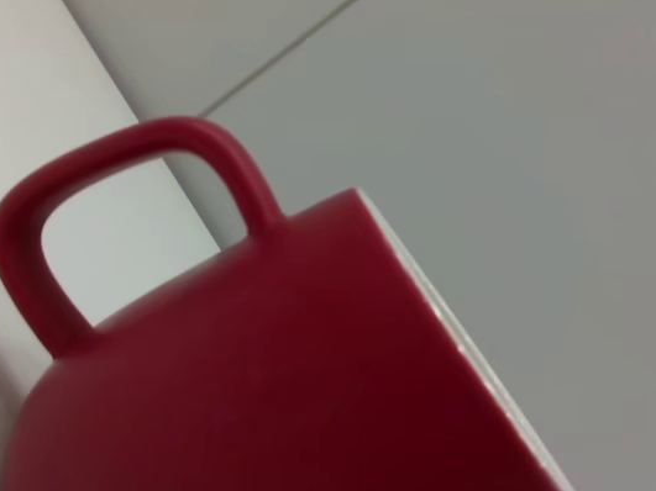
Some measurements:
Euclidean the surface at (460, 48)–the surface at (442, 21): 0.7in
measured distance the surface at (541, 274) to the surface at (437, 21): 6.1in
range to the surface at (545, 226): 16.4in
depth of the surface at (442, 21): 17.0in
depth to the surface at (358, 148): 17.5in
